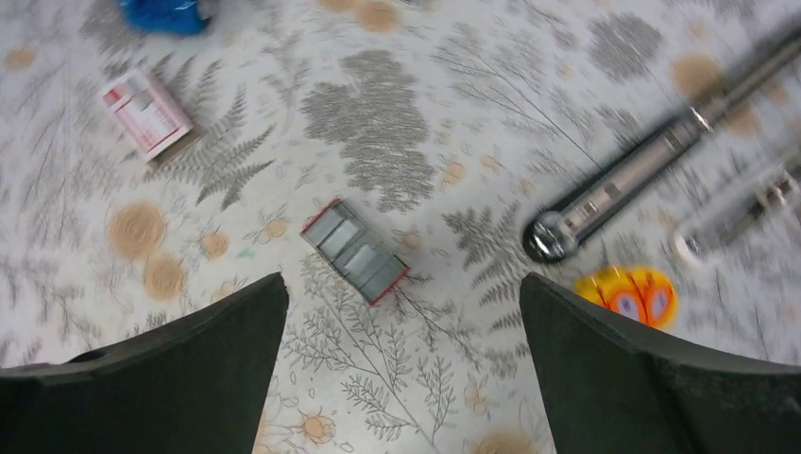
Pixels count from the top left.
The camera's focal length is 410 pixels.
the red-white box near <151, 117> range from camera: 285 mm.
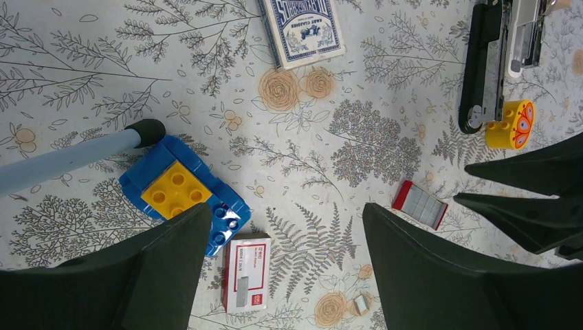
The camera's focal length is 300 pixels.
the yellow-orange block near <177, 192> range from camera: 189 mm.
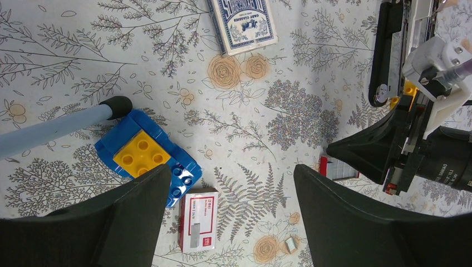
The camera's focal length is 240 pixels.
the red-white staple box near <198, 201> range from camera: 258 mm.
